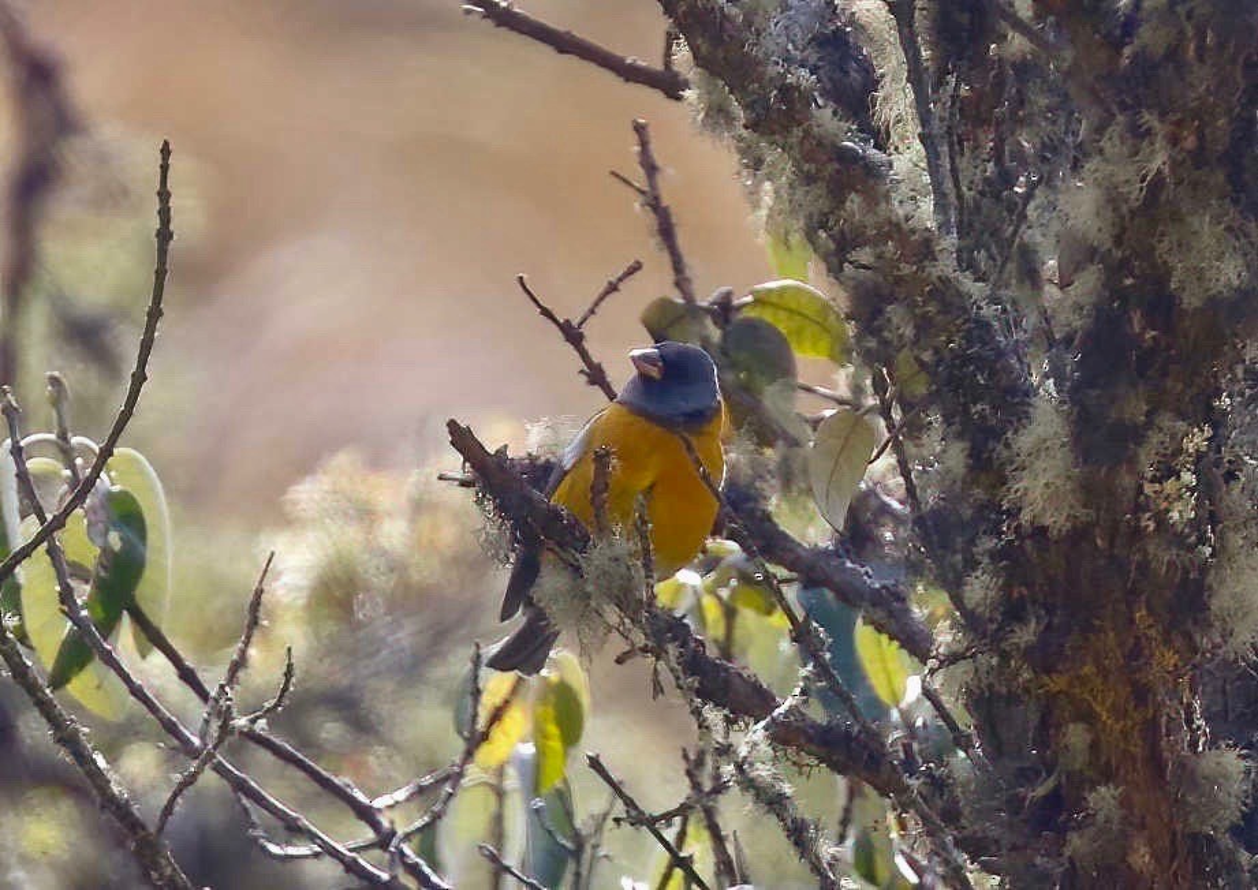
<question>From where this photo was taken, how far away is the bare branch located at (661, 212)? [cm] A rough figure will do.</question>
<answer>96 cm.</answer>
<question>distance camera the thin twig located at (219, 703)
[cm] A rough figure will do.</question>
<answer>79 cm.</answer>
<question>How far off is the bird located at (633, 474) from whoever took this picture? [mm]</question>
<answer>1055 mm.</answer>
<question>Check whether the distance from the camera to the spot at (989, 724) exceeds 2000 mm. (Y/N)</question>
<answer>N.</answer>
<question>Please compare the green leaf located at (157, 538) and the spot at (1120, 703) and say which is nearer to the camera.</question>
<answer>The spot at (1120, 703).</answer>
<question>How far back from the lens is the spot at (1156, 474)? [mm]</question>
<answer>706 mm.</answer>
